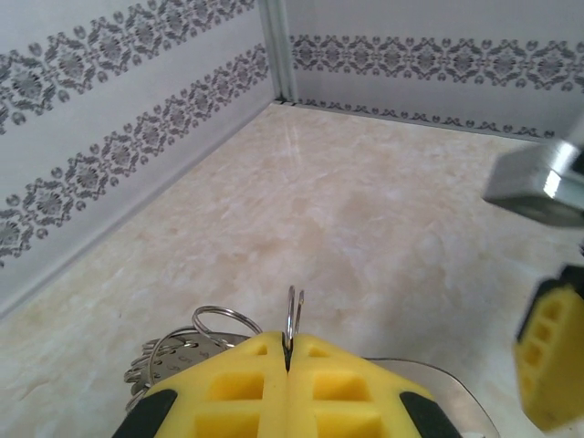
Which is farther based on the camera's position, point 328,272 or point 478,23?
point 478,23

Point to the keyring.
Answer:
(294, 318)

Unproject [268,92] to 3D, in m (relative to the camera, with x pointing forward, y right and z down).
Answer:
(0.779, -0.037, -0.281)

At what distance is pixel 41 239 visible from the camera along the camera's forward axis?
0.467 m

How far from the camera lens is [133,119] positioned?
0.534 m

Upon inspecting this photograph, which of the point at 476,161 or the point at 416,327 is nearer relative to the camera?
the point at 416,327

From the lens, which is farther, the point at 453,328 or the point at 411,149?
the point at 411,149

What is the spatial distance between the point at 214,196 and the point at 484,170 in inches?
14.96

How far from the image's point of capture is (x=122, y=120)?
0.520 m

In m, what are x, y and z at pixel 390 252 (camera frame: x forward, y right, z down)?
(0.407, 0.118, 0.034)

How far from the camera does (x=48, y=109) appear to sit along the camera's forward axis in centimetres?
43.7

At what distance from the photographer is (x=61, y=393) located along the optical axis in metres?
0.342

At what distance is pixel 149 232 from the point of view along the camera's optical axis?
499 mm

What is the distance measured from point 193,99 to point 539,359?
0.596 metres

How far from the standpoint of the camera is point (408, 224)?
1.427 ft

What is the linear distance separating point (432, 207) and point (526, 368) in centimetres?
29.9

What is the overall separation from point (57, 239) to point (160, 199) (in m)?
0.147

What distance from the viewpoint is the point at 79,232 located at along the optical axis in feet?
1.660
